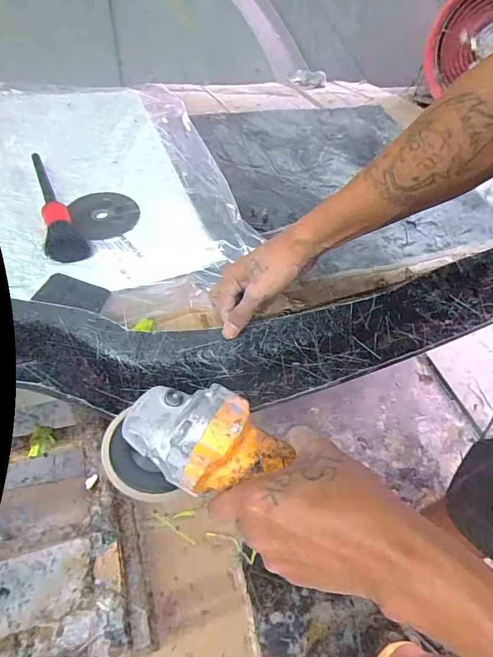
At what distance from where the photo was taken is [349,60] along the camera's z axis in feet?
5.49

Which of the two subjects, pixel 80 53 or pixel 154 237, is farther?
pixel 80 53

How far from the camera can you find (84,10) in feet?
4.05

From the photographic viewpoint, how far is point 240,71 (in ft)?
4.82

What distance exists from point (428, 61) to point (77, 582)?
4.683ft

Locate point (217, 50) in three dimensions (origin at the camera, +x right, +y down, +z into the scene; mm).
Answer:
(-97, -921, 1395)

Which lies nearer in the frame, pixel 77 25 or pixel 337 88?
pixel 337 88

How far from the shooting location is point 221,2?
4.360 ft

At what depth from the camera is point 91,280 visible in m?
0.51

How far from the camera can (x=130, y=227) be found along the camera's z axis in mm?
573

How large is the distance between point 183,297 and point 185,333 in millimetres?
65

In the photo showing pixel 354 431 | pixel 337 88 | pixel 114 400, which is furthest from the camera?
pixel 354 431

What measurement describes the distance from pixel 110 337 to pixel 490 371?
145.2 centimetres

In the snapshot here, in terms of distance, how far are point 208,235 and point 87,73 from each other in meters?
1.20

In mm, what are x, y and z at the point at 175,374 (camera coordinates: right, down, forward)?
(-76, 50, 453)

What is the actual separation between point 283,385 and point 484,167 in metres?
0.27

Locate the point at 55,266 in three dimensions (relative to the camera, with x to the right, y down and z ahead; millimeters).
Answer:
(-232, -75, 511)

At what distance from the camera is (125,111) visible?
74.1 cm

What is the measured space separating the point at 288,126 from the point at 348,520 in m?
0.79

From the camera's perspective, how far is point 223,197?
2.021ft

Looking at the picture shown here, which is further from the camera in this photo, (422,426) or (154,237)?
(422,426)

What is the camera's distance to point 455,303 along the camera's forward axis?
22.12 inches

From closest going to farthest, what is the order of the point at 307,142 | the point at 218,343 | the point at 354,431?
the point at 218,343 < the point at 307,142 < the point at 354,431
